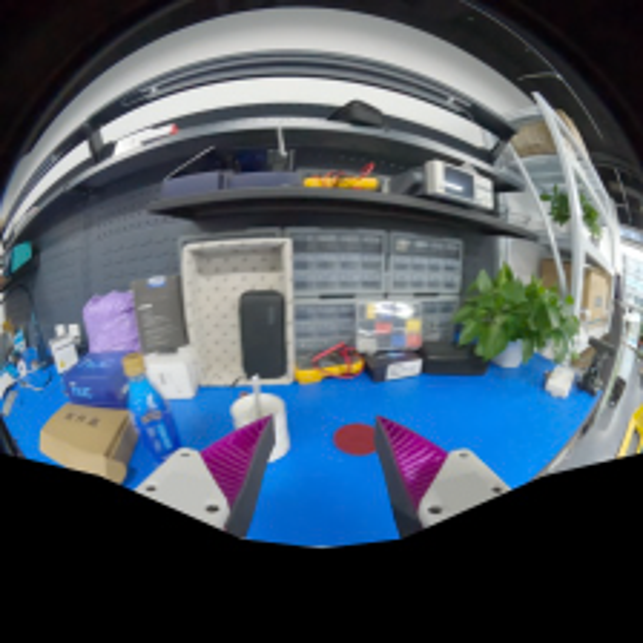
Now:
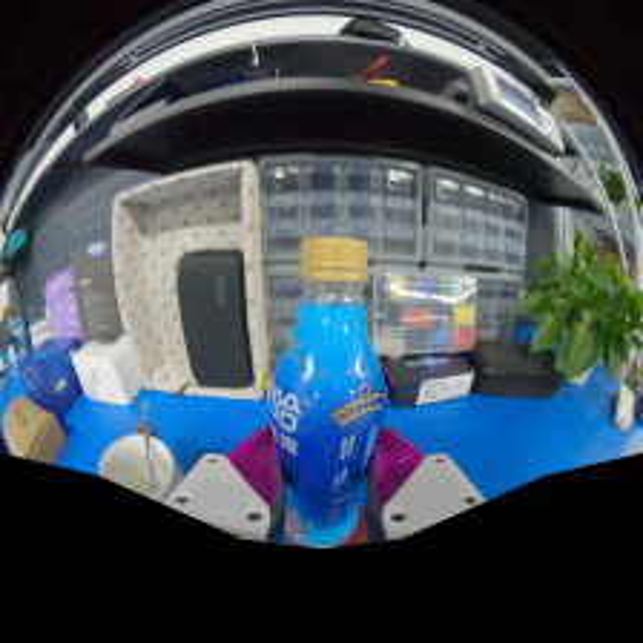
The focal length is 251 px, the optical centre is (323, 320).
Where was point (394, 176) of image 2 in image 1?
[368, 240]
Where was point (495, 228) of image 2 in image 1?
[435, 266]
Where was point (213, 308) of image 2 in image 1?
[265, 327]
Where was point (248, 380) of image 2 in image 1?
[281, 372]
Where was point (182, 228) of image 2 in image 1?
[232, 272]
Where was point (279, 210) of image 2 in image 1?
[298, 264]
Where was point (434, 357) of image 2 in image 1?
[395, 352]
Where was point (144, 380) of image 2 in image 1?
[203, 378]
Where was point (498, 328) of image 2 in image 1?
[441, 332]
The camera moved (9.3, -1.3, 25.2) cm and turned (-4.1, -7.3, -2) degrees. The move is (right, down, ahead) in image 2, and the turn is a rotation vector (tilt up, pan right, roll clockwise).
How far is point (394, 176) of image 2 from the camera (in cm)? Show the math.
Same point in image 1: (368, 240)
Lens distortion: too large to triangulate
Depth: about 36.3 cm
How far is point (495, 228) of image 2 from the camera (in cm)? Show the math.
Same point in image 1: (435, 266)
Lens distortion: too large to triangulate
Depth: about 39.4 cm
